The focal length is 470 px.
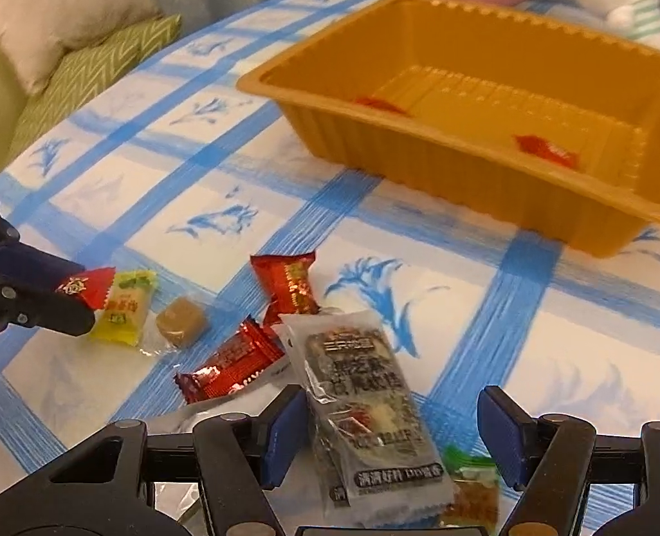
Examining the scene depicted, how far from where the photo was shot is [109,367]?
225 mm

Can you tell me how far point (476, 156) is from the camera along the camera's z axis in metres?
0.224

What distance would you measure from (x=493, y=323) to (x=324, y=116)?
151 millimetres

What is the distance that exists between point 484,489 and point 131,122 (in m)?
0.411

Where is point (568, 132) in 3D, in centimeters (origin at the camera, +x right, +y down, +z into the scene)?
(17.5, -10.2, 31.6)

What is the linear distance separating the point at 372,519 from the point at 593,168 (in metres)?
0.268

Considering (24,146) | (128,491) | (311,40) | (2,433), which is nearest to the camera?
(128,491)

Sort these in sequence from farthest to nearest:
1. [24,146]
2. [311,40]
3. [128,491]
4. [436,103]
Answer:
[24,146] → [436,103] → [311,40] → [128,491]

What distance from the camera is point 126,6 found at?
3.291 feet

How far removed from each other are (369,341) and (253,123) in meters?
0.258

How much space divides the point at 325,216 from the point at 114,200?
0.162m

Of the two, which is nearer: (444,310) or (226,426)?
(226,426)

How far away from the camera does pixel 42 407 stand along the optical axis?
21.0 centimetres

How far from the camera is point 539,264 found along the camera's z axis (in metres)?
0.239

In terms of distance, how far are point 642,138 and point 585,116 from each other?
0.165 feet

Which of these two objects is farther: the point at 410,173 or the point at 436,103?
the point at 436,103

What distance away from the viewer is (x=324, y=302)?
0.239m

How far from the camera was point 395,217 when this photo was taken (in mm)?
275

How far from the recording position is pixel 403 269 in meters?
0.247

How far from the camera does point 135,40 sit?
0.867 m

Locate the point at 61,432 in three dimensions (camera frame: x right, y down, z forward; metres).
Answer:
(-0.134, 0.078, 0.200)

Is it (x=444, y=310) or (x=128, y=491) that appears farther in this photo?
(x=444, y=310)

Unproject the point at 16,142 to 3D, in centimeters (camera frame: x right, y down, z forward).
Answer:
(-72.8, -28.6, 90.7)
